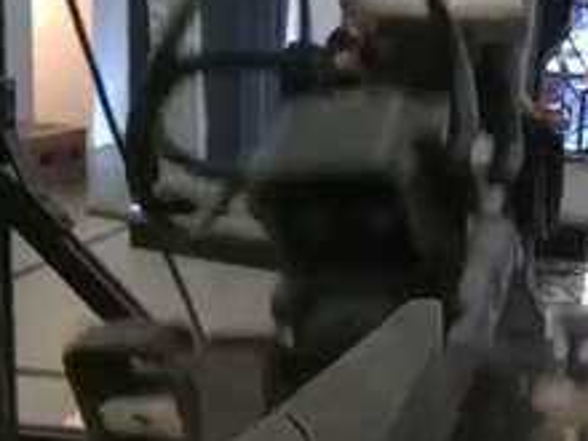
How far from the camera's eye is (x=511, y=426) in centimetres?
21.8

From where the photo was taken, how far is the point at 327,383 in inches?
3.19

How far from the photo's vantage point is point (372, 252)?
248mm

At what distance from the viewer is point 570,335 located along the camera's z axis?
21.1 cm

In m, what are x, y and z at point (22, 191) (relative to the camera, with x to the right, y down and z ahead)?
(-0.172, -0.020, 0.620)

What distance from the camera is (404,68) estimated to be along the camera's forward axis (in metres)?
0.286

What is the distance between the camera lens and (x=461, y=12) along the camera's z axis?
277mm

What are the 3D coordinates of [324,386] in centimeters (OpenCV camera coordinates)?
(0.3, 1.5, 8.1)

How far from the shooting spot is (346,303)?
258 mm

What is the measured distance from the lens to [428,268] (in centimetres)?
24.7

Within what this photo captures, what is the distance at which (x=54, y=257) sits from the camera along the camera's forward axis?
0.625 metres
